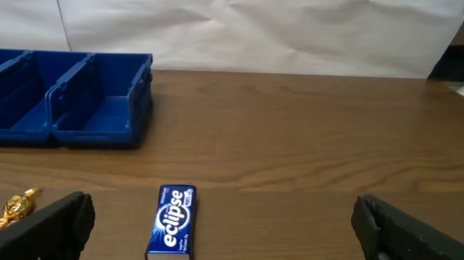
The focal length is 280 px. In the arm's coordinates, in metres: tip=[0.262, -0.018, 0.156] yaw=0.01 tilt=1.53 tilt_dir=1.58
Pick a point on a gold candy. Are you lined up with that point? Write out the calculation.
Gold candy: pixel (17, 208)
Spot straight below the gripper: below the picture
Offset right in the picture ~ -0.199 m
Offset up in the picture ~ 0.110 m
Picture right, in the arm's axes = (cos(yaw), sin(yaw)) = (cos(0.01), sin(0.01)) = (1.000, 0.010)
Picture up, in the arm's axes = (-sin(yaw), cos(yaw)) = (-0.010, 1.000)
Move = offset right * picture right + offset up * picture up = -0.199 * (1.000, 0.010) + 0.110 * (-0.010, 1.000) = (-0.200, 0.108) m
New position = tip + move = (0.262, -0.018) + (-0.200, 0.108) = (0.062, 0.090) m
Length of the move = sqrt((-0.200)**2 + 0.108**2) = 0.227 m
Lined up (within 0.02 m)? 0.227 >= 0.02, so no
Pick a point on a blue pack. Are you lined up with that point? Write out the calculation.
Blue pack: pixel (171, 242)
Spot straight below the gripper: below the picture
Offset right in the picture ~ -0.041 m
Offset up in the picture ~ 0.074 m
Picture right, in the arm's axes = (cos(yaw), sin(yaw)) = (cos(0.01), sin(0.01)) = (1.000, 0.010)
Picture up, in the arm's axes = (-sin(yaw), cos(yaw)) = (-0.010, 1.000)
Move = offset right * picture right + offset up * picture up = -0.041 * (1.000, 0.010) + 0.074 * (-0.010, 1.000) = (-0.042, 0.074) m
New position = tip + move = (0.262, -0.018) + (-0.042, 0.074) = (0.220, 0.056) m
Length of the move = sqrt((-0.042)**2 + 0.074**2) = 0.085 m
Lined up (within 0.02 m)? 0.085 >= 0.02, so no
